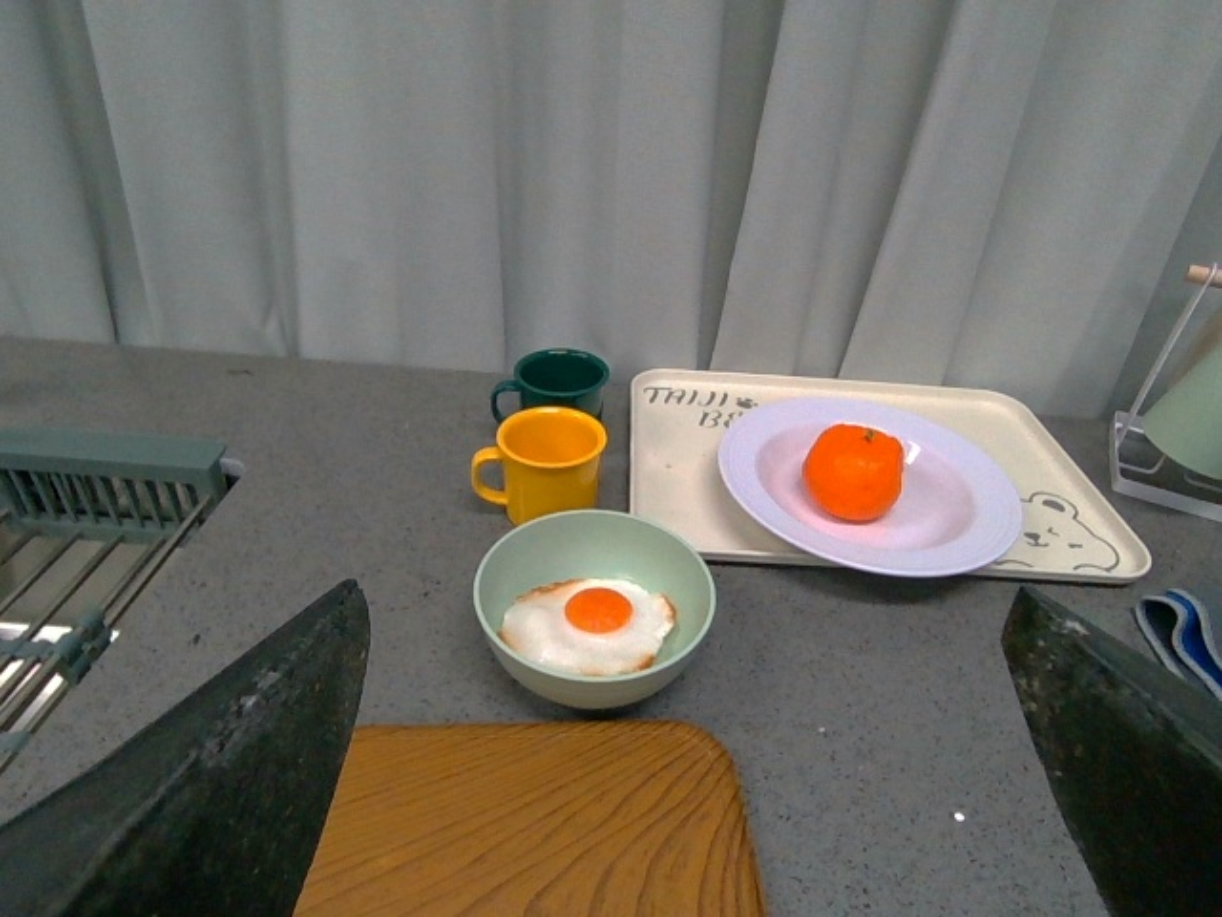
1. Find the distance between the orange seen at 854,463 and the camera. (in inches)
about 21.5 inches
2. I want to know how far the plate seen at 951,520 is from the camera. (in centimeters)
about 58.1 centimeters
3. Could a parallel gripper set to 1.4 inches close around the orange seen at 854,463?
nope
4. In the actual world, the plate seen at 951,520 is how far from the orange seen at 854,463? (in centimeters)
about 10.3 centimeters
